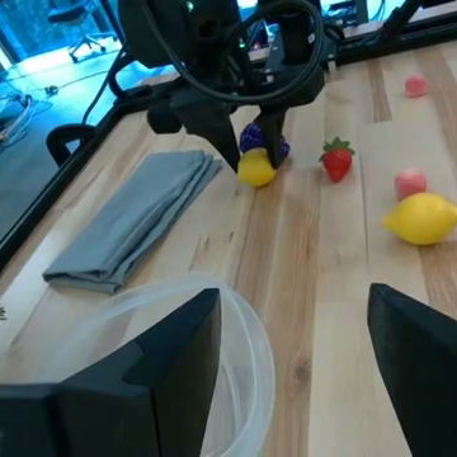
- So in this shot, is the yellow fruit seen at column 425, row 216 right or left of the red strawberry seen at column 335, row 159?
Options: left | right
- right
- in this photo, which way does the container seen at column 172, row 293 have to slide to end up at the yellow fruit seen at column 425, row 216: right or left?
Options: left | right
- right
- To be centred horizontally in the shot, must the grey-blue cloth seen at column 141, row 211 move to the right or to the left?
Options: right | left
- right
- The direction from the red strawberry seen at column 335, row 159 to the container seen at column 172, row 293 in the image: down or up?
Options: down | up
- down
